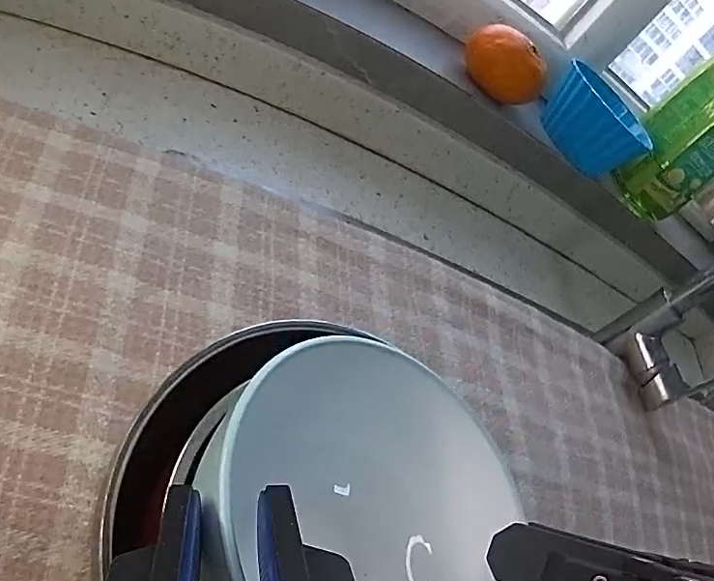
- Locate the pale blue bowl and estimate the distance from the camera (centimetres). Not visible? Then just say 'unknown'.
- (365,469), 17.8 centimetres
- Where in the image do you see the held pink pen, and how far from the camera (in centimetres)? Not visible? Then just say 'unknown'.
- unknown
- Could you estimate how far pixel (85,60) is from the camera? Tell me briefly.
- About 35.9 centimetres from the camera.
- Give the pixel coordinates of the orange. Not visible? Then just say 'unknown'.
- (504,63)
